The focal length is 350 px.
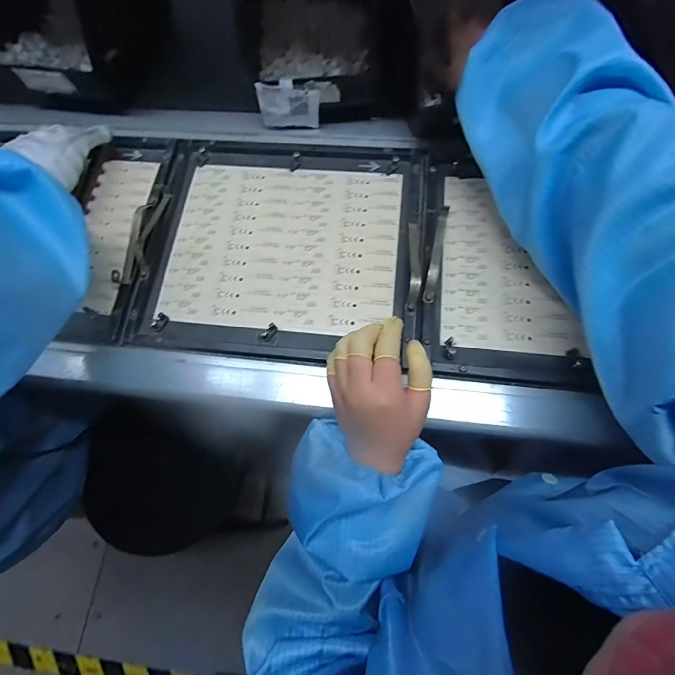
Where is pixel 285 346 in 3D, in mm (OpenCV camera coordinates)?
(-54, 10, 365)

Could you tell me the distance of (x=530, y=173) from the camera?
0.299 metres

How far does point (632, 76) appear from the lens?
25.3cm

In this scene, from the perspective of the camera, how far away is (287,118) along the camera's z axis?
0.419m

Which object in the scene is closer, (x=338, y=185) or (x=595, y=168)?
(x=595, y=168)

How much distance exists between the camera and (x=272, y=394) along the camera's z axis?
34.4 centimetres

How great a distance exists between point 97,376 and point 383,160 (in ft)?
1.315

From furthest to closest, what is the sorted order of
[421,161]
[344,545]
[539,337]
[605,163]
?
[421,161] → [539,337] → [344,545] → [605,163]

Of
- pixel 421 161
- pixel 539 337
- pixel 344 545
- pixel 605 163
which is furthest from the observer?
pixel 421 161

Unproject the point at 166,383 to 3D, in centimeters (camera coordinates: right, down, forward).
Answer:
(-17.1, 4.6, 34.9)

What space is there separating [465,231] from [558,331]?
144 mm

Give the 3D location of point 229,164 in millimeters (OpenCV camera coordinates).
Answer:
(-137, -219, 438)

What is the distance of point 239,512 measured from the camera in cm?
92.2

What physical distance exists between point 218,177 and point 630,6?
0.549 metres

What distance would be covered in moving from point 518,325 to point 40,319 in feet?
1.395

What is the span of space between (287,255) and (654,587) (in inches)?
14.95

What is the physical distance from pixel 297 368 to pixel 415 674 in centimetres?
24.3

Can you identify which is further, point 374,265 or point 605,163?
point 374,265

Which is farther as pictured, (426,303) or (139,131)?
(139,131)

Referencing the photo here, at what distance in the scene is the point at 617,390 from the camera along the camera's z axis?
0.869 feet

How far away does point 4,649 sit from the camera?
0.980 metres

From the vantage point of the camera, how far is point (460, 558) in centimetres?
28.8

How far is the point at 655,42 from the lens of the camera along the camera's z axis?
0.425 m
